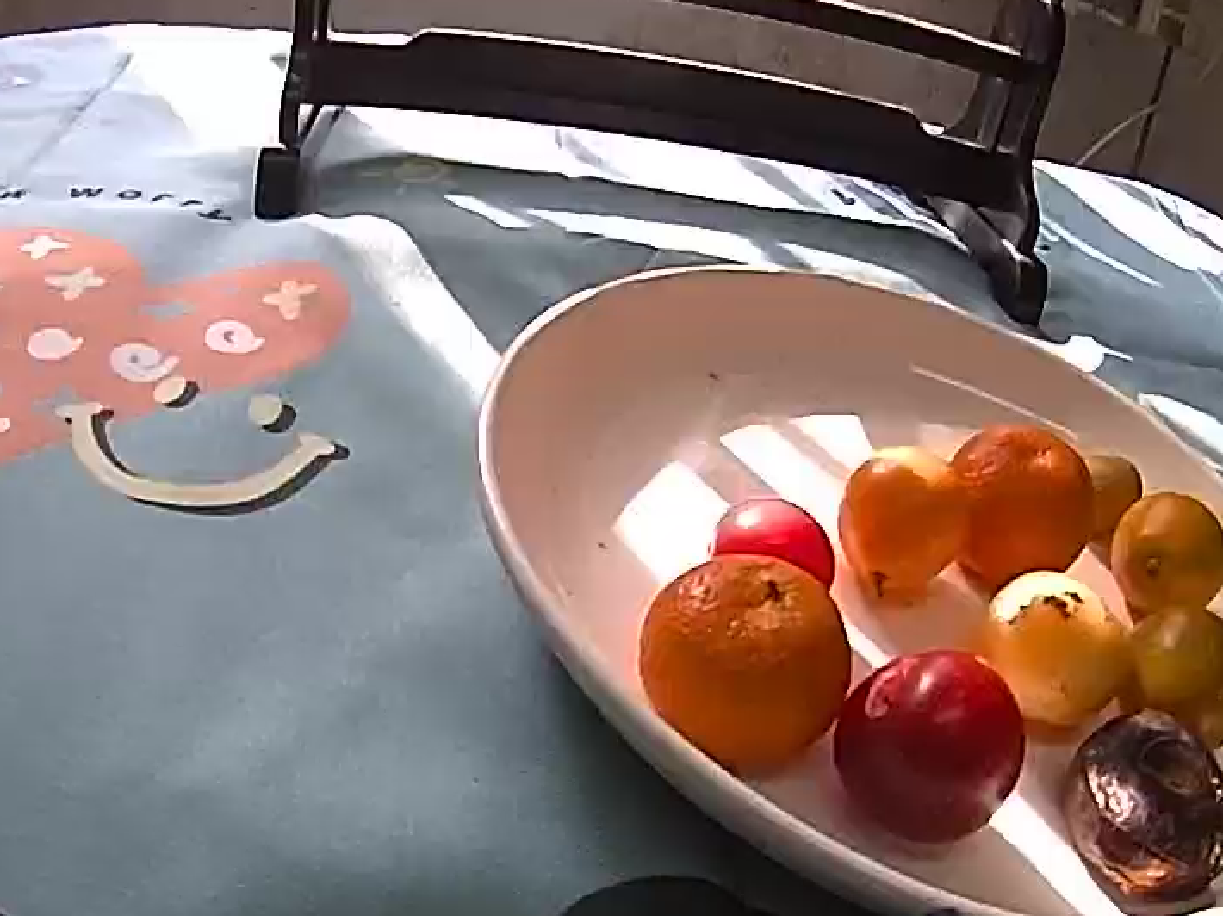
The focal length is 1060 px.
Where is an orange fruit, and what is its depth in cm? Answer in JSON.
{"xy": [739, 637], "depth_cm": 19.9}
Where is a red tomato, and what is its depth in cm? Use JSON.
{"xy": [760, 529], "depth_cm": 23.7}
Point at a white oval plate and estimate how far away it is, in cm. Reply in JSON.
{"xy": [664, 396], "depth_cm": 31.0}
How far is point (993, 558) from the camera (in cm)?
25.9
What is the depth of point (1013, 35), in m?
0.413
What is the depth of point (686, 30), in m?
0.956
